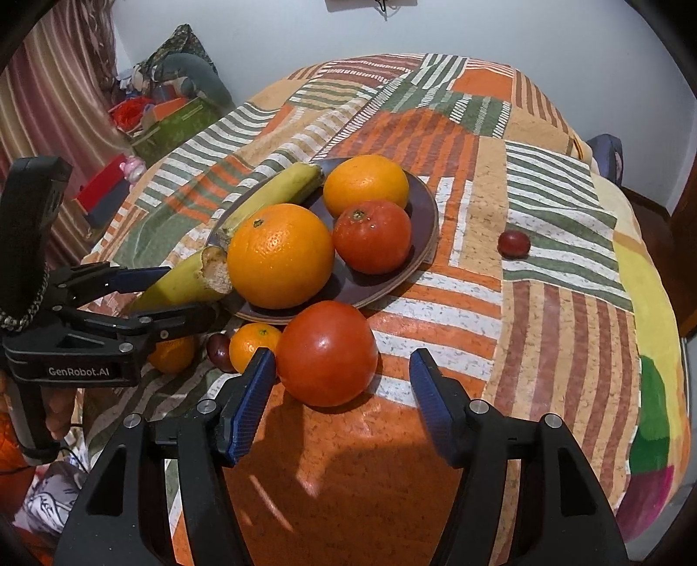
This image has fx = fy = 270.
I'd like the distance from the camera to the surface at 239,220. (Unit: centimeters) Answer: 19.6 centimeters
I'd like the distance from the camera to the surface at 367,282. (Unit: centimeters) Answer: 16.4 centimeters
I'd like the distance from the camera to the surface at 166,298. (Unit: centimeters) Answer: 14.9 centimeters
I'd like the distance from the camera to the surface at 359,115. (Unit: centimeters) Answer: 34.4 centimeters
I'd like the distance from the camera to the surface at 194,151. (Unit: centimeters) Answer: 36.6 centimeters
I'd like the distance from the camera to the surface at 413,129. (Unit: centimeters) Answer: 31.2 centimeters
